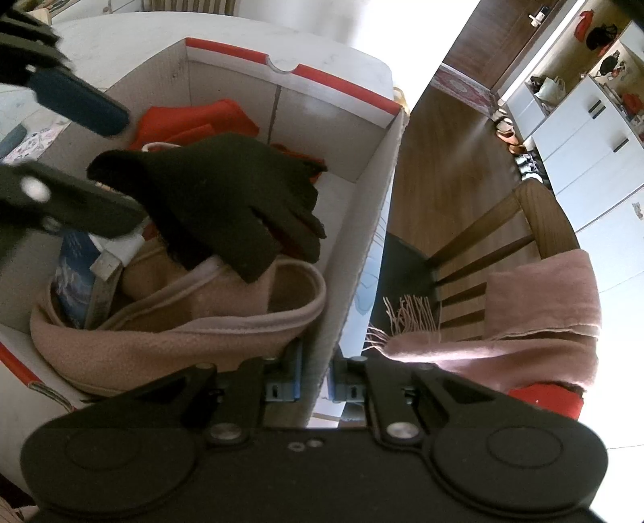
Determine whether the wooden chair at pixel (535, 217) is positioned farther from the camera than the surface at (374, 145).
yes
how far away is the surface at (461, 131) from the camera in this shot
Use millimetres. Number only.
1751
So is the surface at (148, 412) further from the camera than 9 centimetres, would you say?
no
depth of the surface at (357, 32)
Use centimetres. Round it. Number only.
66
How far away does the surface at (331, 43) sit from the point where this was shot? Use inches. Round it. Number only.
15
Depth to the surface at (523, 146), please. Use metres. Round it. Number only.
1.86
